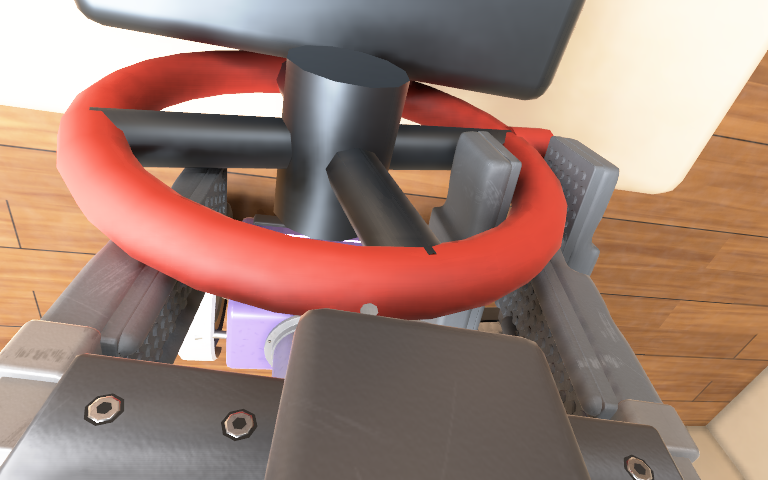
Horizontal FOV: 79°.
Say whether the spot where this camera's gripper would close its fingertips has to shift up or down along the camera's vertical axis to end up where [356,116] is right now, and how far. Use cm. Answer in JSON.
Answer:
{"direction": "up", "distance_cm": 2.7}

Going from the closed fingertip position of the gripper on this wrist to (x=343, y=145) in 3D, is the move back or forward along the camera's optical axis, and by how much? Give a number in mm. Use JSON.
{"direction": "back", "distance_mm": 29}

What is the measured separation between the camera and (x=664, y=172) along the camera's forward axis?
33.2cm

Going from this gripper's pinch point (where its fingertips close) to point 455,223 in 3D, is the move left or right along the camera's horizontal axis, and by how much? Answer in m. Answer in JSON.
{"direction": "right", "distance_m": 0.028}

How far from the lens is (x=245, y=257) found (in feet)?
0.283

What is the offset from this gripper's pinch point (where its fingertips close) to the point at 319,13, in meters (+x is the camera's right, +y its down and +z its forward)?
(-0.018, -0.072, 0.003)

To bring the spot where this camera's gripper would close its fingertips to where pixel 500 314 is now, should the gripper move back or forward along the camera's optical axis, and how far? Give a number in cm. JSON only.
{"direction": "forward", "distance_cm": 4.5}

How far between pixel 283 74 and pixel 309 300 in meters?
0.123

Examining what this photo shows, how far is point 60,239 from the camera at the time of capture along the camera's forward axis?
1.139 m

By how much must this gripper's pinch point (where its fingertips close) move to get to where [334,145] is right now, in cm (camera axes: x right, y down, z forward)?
(-0.9, -2.0, -2.9)

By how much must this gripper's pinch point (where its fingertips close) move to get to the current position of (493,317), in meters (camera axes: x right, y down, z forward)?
(0.053, 0.041, 0.049)

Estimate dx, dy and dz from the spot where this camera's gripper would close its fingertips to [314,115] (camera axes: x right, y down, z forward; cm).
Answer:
(-1.4, -2.8, -3.2)

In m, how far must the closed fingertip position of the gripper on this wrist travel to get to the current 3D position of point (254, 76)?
0.076

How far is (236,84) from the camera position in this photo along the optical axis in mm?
178

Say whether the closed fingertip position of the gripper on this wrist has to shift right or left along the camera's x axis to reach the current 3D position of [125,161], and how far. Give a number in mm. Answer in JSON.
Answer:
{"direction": "left", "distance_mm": 51}

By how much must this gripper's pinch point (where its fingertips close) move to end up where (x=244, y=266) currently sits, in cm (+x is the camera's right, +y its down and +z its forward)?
(-2.1, 1.1, -7.2)

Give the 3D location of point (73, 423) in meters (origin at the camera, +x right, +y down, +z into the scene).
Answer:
(-0.040, 0.024, 0.060)

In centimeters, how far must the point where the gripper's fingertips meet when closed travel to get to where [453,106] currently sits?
6.3

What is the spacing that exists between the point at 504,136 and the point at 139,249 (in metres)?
0.125

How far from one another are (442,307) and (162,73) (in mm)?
121
